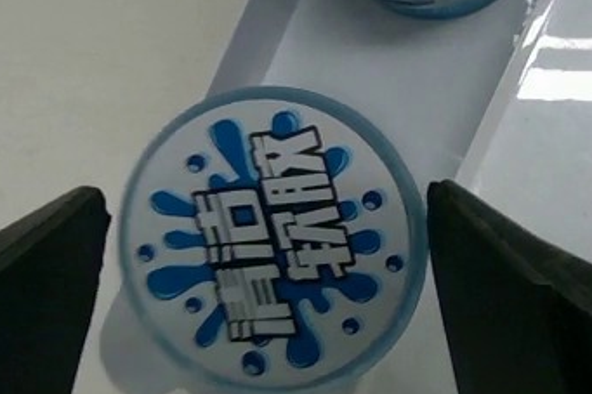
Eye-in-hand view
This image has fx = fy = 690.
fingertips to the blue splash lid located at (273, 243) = 16 millimeters
